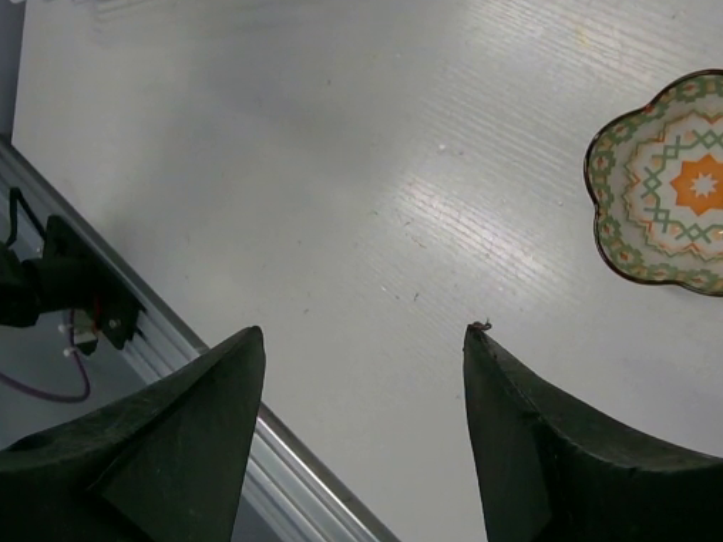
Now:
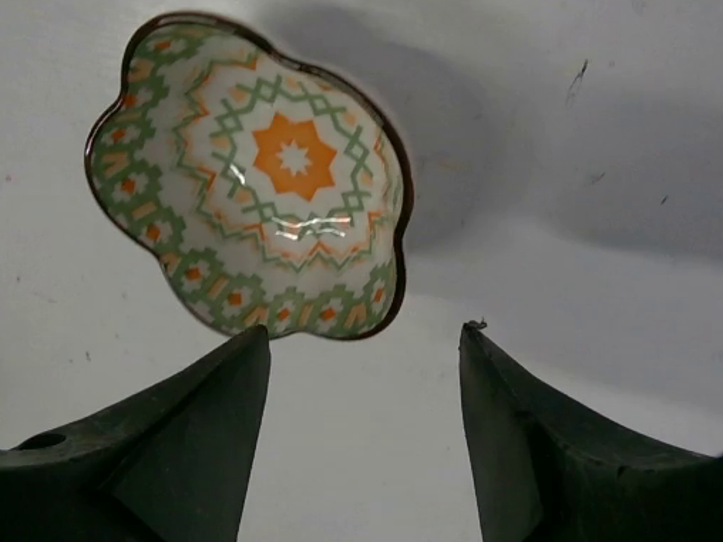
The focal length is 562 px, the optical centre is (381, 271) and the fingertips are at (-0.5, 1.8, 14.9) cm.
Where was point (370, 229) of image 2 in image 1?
out of view
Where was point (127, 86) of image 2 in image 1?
[656, 101]
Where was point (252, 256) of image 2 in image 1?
[638, 239]
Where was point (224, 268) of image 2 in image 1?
[620, 237]
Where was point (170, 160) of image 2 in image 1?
[622, 160]
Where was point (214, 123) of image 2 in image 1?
[661, 148]
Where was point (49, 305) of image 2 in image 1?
[418, 248]
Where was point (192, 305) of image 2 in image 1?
[602, 245]
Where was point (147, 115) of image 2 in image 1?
[639, 126]
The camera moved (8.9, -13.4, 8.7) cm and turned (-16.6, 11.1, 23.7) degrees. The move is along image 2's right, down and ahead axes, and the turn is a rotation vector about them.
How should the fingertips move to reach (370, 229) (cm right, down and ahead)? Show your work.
Match in image 1: out of view, so can't triangulate
Depth by eye ~ 18.1 cm
Right of the camera = (x - centre x) * depth / focal length = (370 - 381) * 18.1 / 562 = -0.4 cm
Down from the camera = (y - centre y) * depth / focal length = (229 - 271) * 18.1 / 562 = -1.4 cm
From the fingertips = (right, down, depth) - fingertips = (-0.4, -1.4, 18.1) - (-0.5, 1.8, 14.9) = (0.1, -3.2, 3.2) cm
Is that point where the fingertips would close? no
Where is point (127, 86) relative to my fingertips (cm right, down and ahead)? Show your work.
Match in image 1: (656, 101)
Lens distortion: small
Corrected for the turn = (656, 101) rotated by (16.6, -11.1, -23.7) degrees = (434, -167)
Shift in x = 434 - 127 = 307 px
Pixels from centre = 434 - 381 = 53 px
Depth = (focal length * move right - pixels from centre * move ahead) / shift = (562 * 8.9 - 53 * 8.7) / 307 = (5001.8 - 461.1) / 307 = 4540.7 / 307 = 14.8 cm
Right of the camera = (x - centre x) * depth / focal length = (127 - 381) * 14.8 / 562 = -6.7 cm
Down from the camera = (y - centre y) * depth / focal length = (86 - 271) * 14.8 / 562 = -4.9 cm
From the fingertips = (right, down, depth) - fingertips = (-6.7, -4.9, 14.8) - (-0.5, 1.8, 14.9) = (-6.2, -6.7, -0.1) cm
Is that point where the fingertips would close? no
